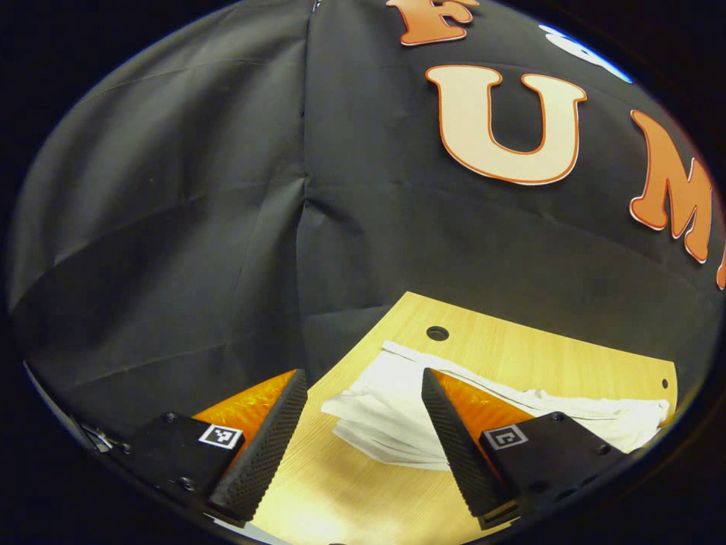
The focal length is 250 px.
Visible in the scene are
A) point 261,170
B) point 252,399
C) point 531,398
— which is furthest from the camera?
point 261,170

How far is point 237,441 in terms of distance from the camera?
0.192 feet

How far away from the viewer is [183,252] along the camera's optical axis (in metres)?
0.372

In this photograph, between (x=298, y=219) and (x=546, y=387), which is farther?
(x=298, y=219)

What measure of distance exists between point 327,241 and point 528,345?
1.592 ft

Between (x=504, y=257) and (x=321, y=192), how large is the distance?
0.354 meters

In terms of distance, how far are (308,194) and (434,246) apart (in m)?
0.266

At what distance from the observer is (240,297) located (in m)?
0.478

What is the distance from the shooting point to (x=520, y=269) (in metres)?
0.335

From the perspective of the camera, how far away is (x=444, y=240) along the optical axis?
40.0 centimetres

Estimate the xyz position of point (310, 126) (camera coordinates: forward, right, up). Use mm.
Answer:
(363, -97, 307)

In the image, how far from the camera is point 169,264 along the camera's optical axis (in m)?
0.358

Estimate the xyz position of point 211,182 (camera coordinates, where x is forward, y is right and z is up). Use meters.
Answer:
(0.365, -0.287, 0.195)

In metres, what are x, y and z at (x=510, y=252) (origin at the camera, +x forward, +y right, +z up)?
(0.334, 0.236, 0.038)

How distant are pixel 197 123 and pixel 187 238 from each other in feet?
0.847

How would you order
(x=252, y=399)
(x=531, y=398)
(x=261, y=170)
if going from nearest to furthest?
(x=252, y=399) → (x=531, y=398) → (x=261, y=170)

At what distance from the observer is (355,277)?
0.526 metres

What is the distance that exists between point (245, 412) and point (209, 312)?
45.2 centimetres

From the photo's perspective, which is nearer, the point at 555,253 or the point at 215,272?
the point at 555,253

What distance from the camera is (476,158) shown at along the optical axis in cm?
29.0

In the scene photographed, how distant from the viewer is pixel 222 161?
360mm

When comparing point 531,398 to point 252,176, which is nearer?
point 531,398

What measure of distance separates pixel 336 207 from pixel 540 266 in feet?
1.260
